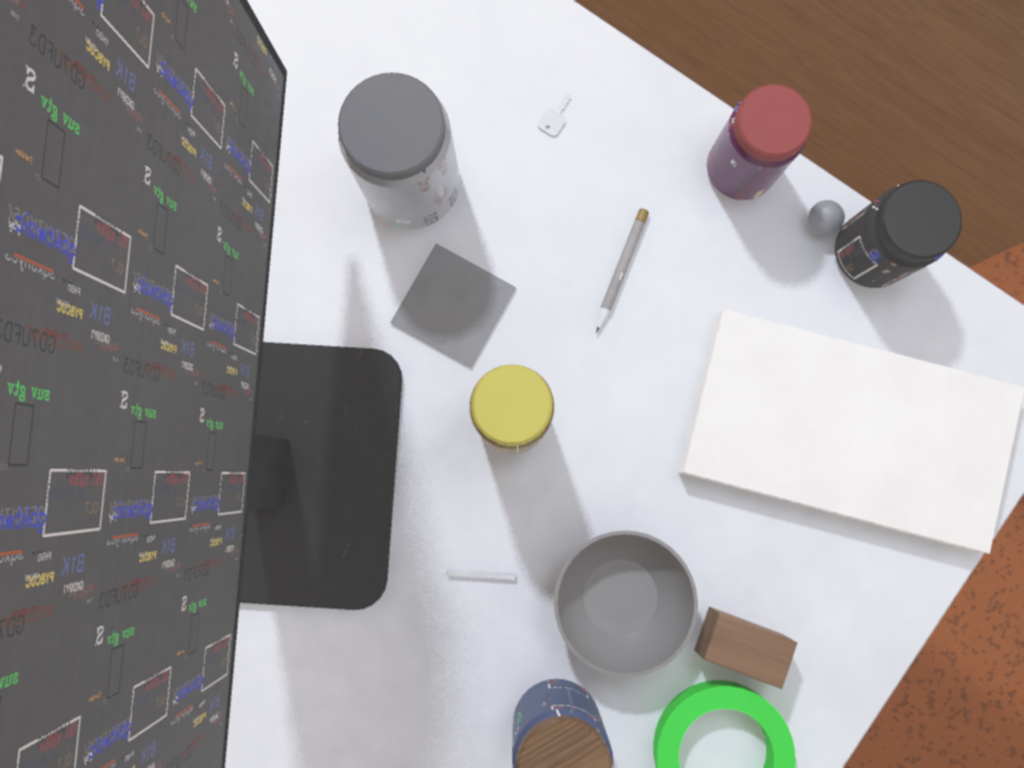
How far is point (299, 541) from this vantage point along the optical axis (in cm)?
77.6

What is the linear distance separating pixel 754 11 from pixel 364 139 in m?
0.703

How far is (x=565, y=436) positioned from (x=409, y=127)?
0.286 metres

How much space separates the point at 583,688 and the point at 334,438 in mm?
293

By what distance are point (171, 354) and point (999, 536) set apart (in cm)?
144.0

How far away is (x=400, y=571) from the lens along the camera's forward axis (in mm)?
783

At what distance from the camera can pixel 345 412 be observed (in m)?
0.787

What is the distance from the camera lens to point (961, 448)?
30.18 inches

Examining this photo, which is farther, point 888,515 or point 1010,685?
point 1010,685

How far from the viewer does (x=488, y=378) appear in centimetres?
65.0

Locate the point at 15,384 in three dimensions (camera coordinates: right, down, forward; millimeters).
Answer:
(-180, 0, 337)

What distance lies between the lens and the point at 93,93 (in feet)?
1.255

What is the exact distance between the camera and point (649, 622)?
2.535 ft

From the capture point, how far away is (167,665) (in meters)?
0.506

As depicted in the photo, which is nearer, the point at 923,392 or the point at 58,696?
the point at 58,696

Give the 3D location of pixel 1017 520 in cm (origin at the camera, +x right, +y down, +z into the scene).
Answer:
(82.5, 22.3, 151.7)

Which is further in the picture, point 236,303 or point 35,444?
point 236,303
